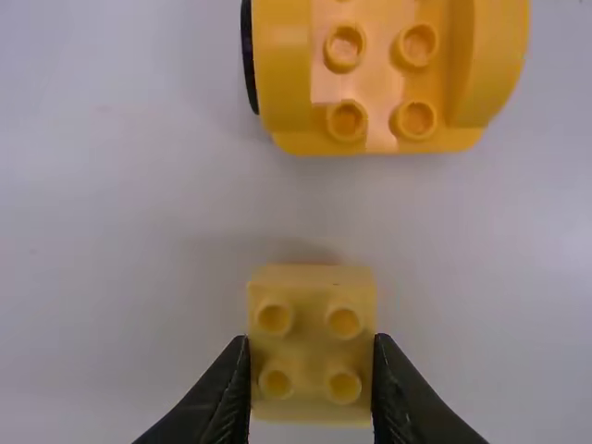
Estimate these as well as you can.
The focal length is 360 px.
How far away does the small square yellow plastic block at pixel (310, 356) sit from the point where this was shot?
1) 18 cm
2) 9 cm
3) 4 cm
4) 38 cm
2

Need the farther of the spot at (501, 110) and the spot at (240, 351) from the camera.
1) the spot at (240, 351)
2) the spot at (501, 110)
2

How distant is the small square yellow plastic block at pixel (310, 356) from the spot at (240, 351)?
1) 6 cm
2) 4 cm
3) 2 cm
4) 3 cm
3

Camera-to-spot at (411, 171) range?
1) 3 cm
2) 6 cm
3) 11 cm
3

Estimate depth: the spot at (325, 292).
1) 9 cm
2) 5 cm
3) 15 cm
4) 3 cm
1

What's the straight distance from the spot at (473, 178) over to the spot at (325, 292)?
1) 6 cm
2) 9 cm
1

